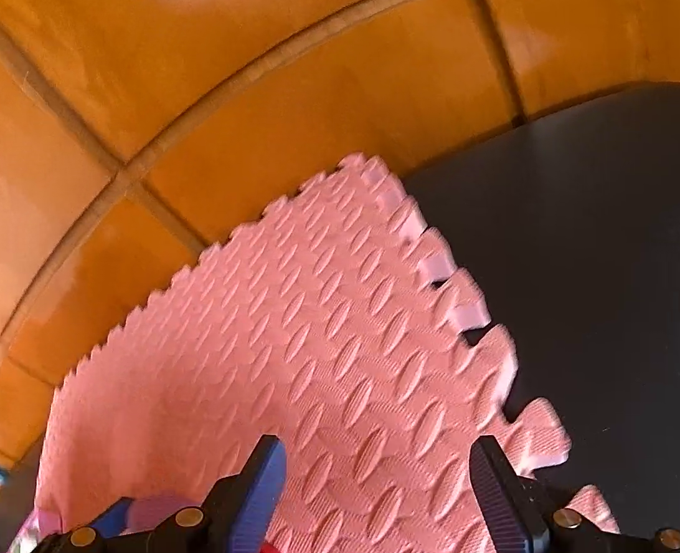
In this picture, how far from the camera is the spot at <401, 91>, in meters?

0.355 meters

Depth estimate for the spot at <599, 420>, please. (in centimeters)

12.9 centimeters

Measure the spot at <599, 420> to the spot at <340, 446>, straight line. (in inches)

5.1 inches

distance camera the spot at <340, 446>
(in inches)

7.3 inches

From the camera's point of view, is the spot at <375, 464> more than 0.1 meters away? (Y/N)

Y

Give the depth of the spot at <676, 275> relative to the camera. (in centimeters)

15.8 centimeters

